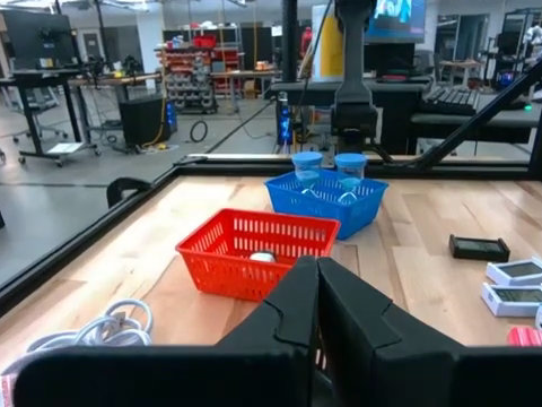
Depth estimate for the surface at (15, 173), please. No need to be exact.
3255 mm
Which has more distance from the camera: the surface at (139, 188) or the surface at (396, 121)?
the surface at (396, 121)
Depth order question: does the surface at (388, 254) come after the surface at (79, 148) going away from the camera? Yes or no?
no
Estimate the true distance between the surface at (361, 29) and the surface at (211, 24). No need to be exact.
3872 mm
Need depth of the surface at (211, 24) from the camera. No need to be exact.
4093 mm
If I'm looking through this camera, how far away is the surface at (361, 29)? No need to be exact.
697 mm
